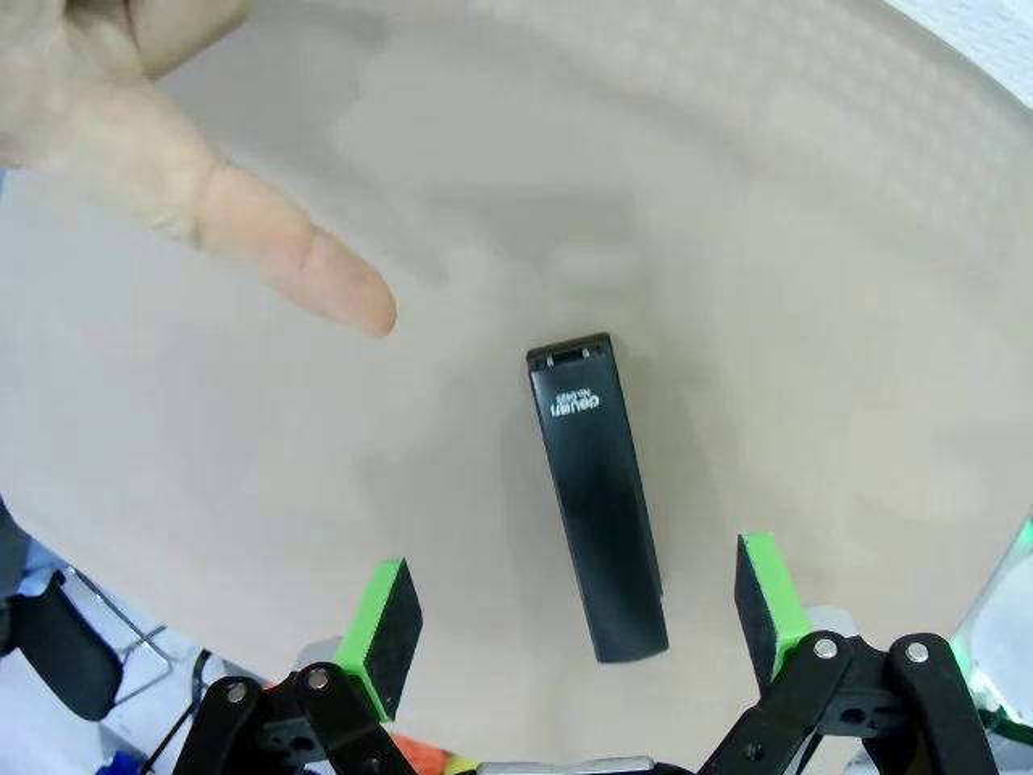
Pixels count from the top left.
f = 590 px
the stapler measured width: 3cm
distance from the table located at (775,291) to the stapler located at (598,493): 11cm
